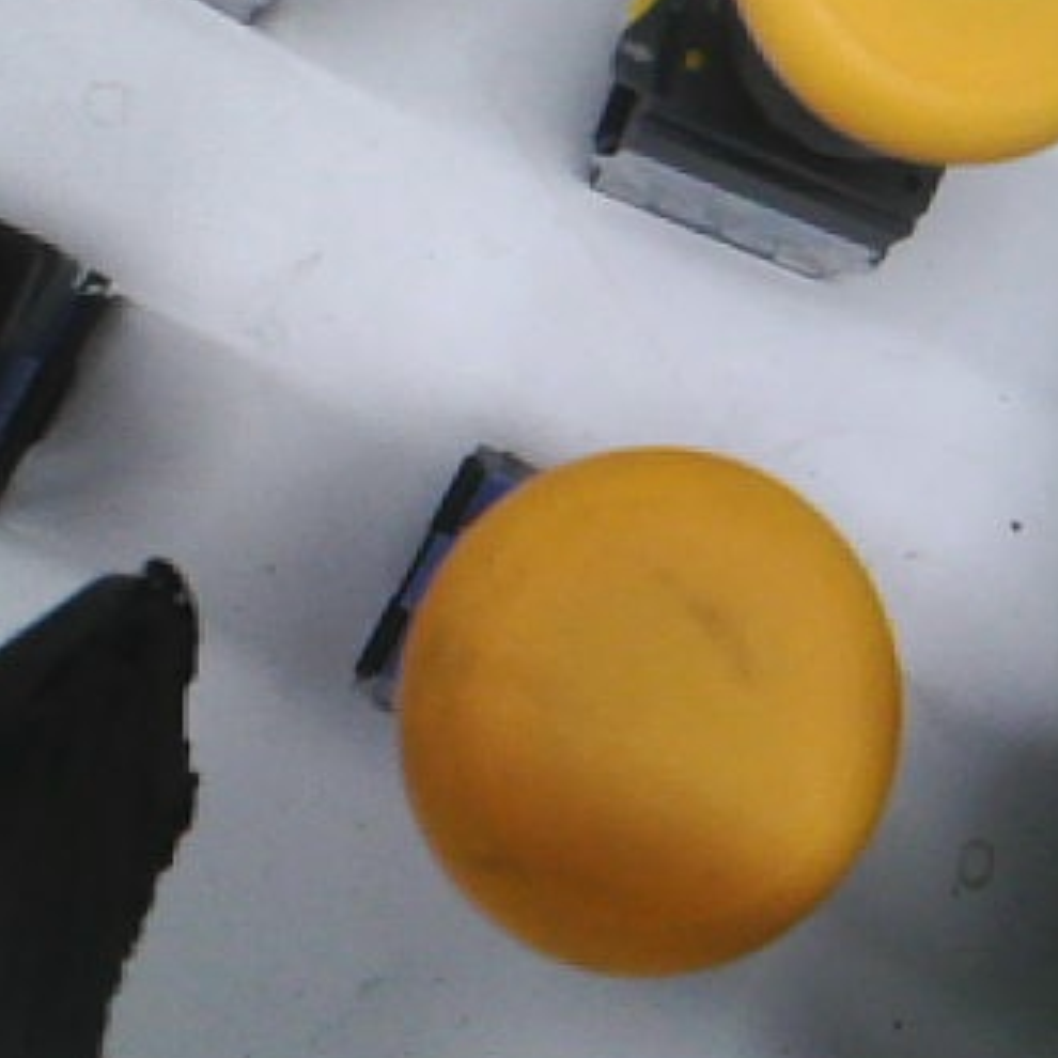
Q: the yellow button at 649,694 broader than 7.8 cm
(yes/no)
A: No
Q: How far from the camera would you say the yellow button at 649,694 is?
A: 11.9 cm
